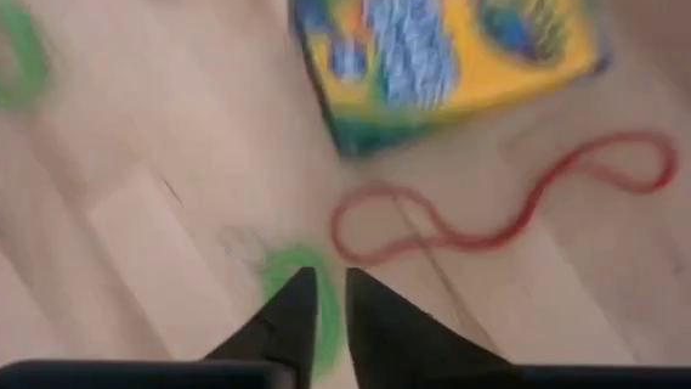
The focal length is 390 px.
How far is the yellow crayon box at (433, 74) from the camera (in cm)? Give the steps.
Actual size ≈ 10.0 cm
Edge pixels: (311, 74), (588, 74)
Size in the image = 588 − 311 = 277 px
Depth = focal length × actual size ÷ size in the image = 390 × 10.0 ÷ 277 = 14.1 cm
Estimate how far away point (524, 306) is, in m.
0.17
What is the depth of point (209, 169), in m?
0.19
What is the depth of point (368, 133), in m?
0.15
